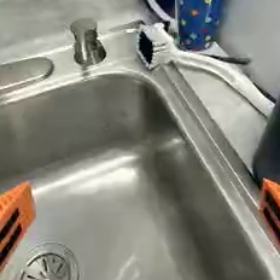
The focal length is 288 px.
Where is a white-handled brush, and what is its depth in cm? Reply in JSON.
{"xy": [204, 63], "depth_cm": 43.4}
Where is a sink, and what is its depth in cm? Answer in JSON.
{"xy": [146, 237], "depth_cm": 50.9}
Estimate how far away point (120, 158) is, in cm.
57.6
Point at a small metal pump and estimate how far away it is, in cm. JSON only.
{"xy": [87, 43], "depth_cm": 45.4}
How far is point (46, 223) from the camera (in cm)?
53.0
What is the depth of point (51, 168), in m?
0.550
